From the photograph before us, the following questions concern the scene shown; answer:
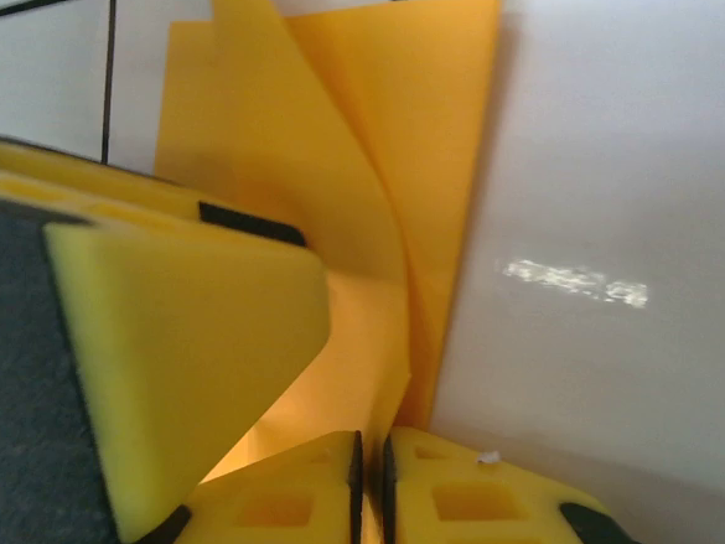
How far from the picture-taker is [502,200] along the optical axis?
8.0cm

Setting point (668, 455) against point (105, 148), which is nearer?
point (668, 455)

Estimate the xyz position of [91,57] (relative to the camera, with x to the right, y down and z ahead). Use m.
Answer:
(-0.084, -0.066, 0.151)

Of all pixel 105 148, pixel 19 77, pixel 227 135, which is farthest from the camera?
pixel 19 77

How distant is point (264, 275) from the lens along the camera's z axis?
6.5 cm

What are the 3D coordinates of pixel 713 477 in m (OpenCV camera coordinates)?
(0.048, 0.028, 0.066)

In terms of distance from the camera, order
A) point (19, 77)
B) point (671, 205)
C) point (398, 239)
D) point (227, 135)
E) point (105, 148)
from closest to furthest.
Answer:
point (671, 205) < point (398, 239) < point (227, 135) < point (105, 148) < point (19, 77)

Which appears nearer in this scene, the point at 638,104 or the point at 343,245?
the point at 638,104

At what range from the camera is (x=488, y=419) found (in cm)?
8.3

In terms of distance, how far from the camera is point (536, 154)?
7.7 centimetres

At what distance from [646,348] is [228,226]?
0.245ft

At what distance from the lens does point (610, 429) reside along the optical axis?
73 mm

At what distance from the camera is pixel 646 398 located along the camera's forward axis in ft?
0.229

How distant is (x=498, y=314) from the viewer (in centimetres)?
8.2

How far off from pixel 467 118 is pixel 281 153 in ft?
0.129

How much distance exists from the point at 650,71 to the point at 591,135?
11 mm

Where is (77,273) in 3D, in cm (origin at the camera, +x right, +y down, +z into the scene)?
(-2.7, 0.0, 4.6)

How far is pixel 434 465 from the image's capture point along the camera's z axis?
73 mm

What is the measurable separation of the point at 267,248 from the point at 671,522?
0.069 meters

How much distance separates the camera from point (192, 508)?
63mm

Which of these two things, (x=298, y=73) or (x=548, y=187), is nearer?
(x=548, y=187)

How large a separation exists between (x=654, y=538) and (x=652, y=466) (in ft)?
0.035
